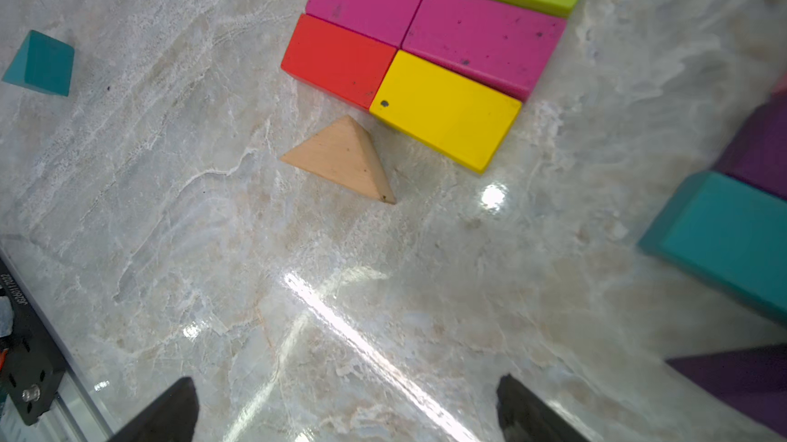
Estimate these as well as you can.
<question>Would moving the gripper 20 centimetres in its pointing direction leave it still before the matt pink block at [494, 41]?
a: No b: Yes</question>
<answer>a</answer>
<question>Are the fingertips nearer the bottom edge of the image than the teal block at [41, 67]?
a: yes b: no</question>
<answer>a</answer>
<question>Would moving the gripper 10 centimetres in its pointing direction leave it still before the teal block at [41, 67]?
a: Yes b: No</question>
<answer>a</answer>
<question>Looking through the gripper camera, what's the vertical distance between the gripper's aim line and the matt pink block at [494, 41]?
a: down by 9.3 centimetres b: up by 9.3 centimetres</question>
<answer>b</answer>
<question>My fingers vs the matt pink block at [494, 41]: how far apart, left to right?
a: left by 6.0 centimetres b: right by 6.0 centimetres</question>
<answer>b</answer>
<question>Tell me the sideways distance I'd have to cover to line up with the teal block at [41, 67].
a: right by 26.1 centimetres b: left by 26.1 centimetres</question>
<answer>b</answer>
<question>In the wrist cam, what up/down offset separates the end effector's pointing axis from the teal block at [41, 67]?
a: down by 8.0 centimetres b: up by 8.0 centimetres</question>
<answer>b</answer>
